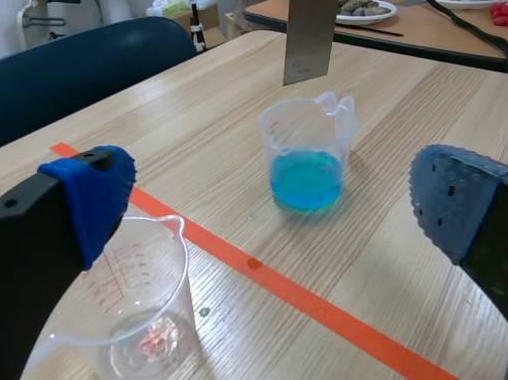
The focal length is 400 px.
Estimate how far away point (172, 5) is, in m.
2.27
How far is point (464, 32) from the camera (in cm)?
75.9
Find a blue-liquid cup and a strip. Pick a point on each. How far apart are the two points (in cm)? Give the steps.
Blue-liquid cup: at (309, 133), depth ≈ 42.9 cm
Strip: at (400, 359), depth ≈ 26.8 cm
Difference across the image ≈ 16.4 cm
Depth difference = 42.9 - 26.8 = 16.1 cm
Straight-line distance = √(difference across the image² + depth difference²) = √(16.4² + 16.1²) = 23.0 cm
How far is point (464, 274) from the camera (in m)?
0.32
